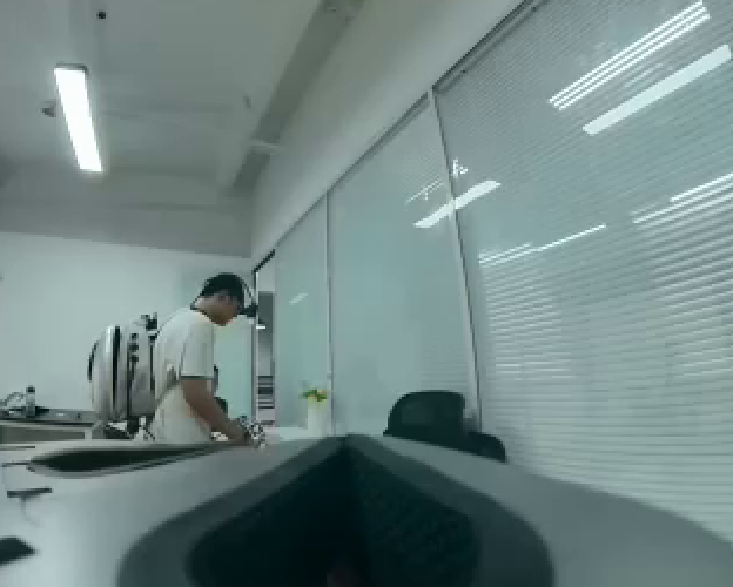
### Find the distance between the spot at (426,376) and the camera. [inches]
53.3 in

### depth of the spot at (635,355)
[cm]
72.1 cm

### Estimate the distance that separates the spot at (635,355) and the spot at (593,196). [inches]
16.0 in

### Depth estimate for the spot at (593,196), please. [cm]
81.1 cm

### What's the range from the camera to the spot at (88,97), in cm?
160.5 cm

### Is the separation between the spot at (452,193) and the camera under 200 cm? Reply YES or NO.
YES

